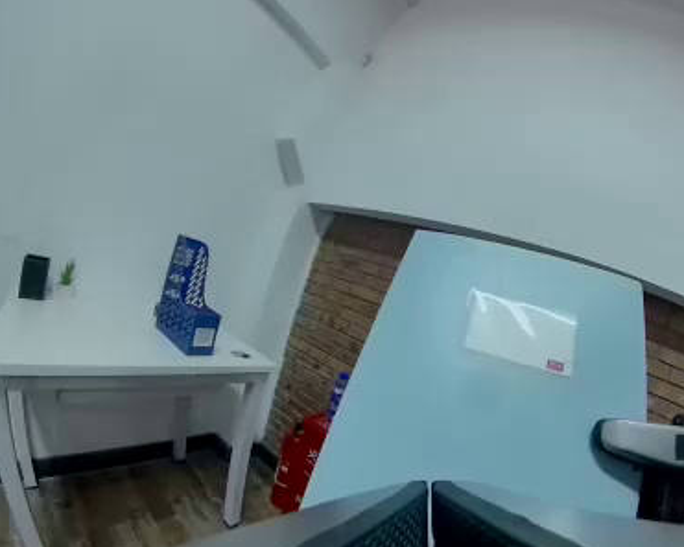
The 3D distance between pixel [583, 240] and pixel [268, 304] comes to 129 cm.
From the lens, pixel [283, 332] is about 142 cm away.
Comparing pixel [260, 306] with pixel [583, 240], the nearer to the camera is pixel [583, 240].
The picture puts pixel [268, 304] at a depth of 135 cm.
